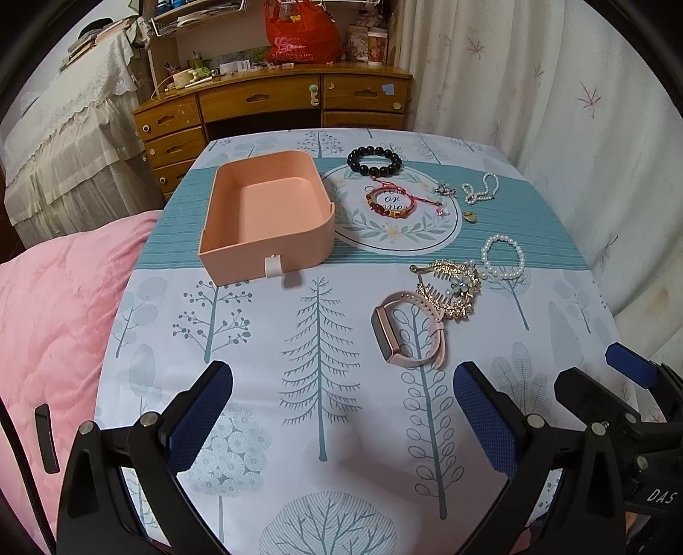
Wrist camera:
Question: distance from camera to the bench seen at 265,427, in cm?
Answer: The bench seen at 265,427 sits about 18 cm away.

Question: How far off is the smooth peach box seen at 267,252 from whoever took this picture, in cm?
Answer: I'd say 23 cm.

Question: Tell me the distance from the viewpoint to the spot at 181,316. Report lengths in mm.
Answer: The depth is 227 mm.

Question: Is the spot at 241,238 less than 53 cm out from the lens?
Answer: Yep.

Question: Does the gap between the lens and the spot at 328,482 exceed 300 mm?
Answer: Nope.

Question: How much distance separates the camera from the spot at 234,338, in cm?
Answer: Its depth is about 22 cm.

